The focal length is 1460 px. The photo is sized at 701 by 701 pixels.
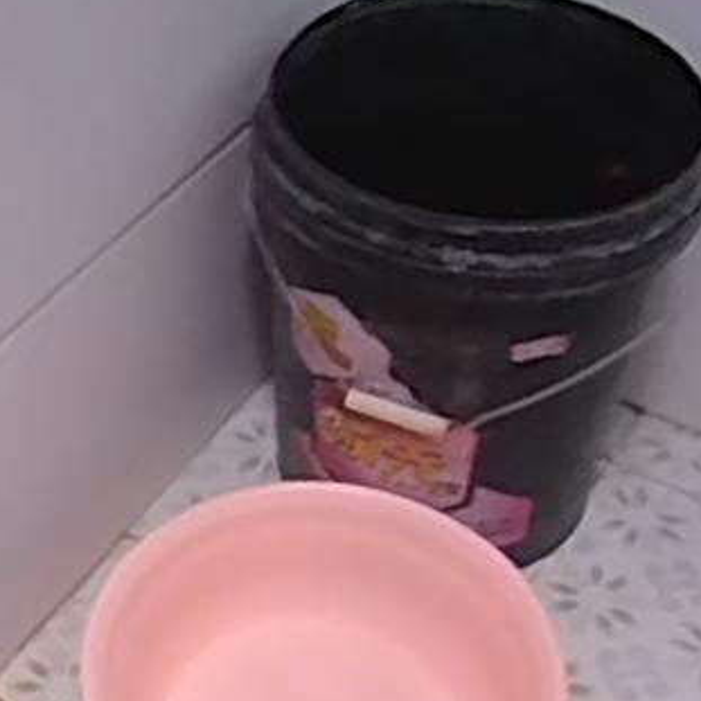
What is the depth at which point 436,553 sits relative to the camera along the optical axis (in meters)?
1.116

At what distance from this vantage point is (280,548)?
3.703 ft

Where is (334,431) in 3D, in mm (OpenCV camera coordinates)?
(-13, 62, 1119)

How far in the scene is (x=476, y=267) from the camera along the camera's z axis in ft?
3.121

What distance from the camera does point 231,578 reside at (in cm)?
112.8

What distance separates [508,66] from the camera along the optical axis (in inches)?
44.34

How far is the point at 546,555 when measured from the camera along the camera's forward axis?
1250mm

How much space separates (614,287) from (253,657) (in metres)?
0.401

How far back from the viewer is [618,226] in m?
0.963

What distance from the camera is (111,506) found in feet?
3.820

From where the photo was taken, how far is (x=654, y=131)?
1.131 m

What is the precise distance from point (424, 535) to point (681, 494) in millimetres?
291

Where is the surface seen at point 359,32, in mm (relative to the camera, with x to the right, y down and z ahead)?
(6, -240, 1116)

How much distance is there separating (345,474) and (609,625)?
9.47 inches

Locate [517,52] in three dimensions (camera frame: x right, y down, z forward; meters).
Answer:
(0.123, -0.223, 1.124)

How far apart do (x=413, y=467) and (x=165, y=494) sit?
249mm

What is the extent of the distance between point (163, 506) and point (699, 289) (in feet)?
1.605
